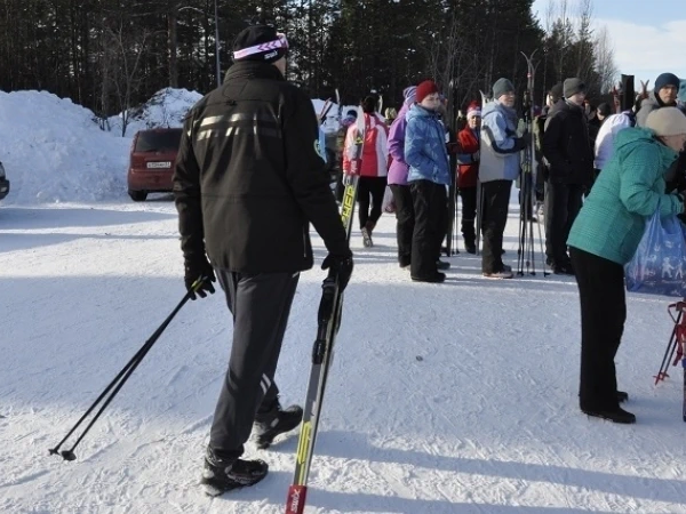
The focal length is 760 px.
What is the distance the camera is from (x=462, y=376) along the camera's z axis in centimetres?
493

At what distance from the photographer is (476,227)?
31.8 feet

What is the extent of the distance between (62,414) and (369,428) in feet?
5.63

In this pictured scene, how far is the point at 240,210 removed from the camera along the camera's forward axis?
10.5 feet

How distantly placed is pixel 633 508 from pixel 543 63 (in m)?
48.4

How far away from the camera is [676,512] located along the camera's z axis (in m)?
3.34

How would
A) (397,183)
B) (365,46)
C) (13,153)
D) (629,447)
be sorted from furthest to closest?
(365,46) > (13,153) > (397,183) > (629,447)

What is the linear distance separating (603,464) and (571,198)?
4.86 m

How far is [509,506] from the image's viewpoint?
332cm

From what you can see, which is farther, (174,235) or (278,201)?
(174,235)

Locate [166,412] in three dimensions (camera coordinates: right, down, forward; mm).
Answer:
(-993, 878, 4208)

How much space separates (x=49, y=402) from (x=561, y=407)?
9.73 ft

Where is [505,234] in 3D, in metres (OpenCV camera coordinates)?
(2.30, -0.32, 11.03)

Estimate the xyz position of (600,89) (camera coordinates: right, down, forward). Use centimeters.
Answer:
(1749, -1143, 5355)

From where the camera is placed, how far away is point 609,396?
14.0ft

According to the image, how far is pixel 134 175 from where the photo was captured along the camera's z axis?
1662 cm

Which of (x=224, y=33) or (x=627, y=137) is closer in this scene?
(x=627, y=137)

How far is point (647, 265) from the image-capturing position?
399cm

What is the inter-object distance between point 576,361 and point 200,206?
10.0ft

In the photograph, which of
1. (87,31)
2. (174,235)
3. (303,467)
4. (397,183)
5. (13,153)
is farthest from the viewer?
(87,31)

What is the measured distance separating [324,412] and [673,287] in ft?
6.36

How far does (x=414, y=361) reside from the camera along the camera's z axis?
5.20 metres
